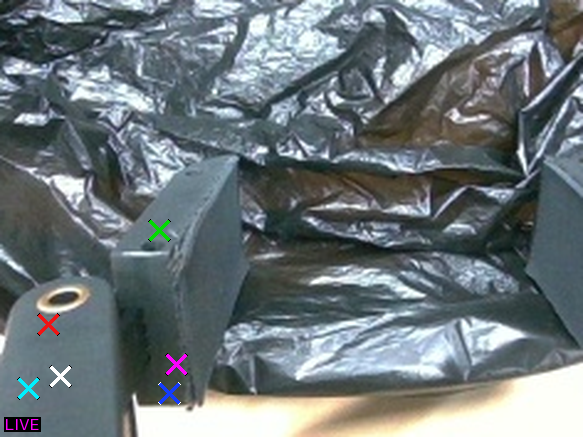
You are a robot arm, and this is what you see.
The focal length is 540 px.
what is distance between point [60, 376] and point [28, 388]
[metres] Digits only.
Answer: 0.003
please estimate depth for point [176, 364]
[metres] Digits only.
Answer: 0.080
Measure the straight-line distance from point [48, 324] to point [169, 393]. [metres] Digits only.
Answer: 0.021
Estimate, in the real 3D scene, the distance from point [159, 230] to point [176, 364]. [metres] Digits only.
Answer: 0.019
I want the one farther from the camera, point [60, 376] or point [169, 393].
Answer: point [169, 393]
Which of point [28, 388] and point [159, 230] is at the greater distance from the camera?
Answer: point [159, 230]
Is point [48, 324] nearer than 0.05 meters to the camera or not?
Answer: No.
